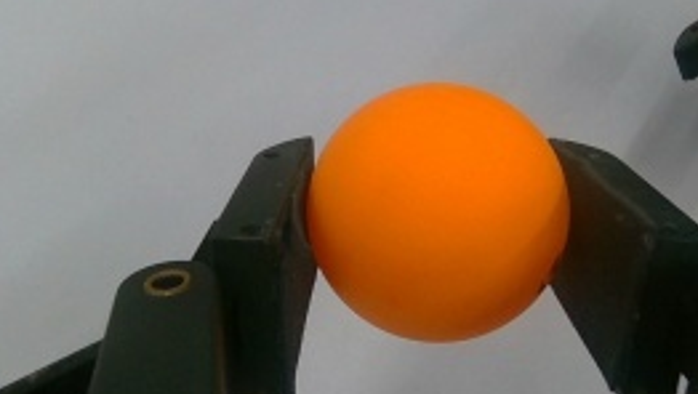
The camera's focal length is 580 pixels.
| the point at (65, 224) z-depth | 21.5 cm |
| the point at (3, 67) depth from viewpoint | 24.4 cm |
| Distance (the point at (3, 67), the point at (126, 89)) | 5.1 cm |
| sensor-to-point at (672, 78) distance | 28.4 cm |
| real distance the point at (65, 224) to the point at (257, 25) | 12.2 cm |
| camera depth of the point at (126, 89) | 24.6 cm |
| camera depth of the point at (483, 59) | 27.6 cm |
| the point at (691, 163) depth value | 26.0 cm |
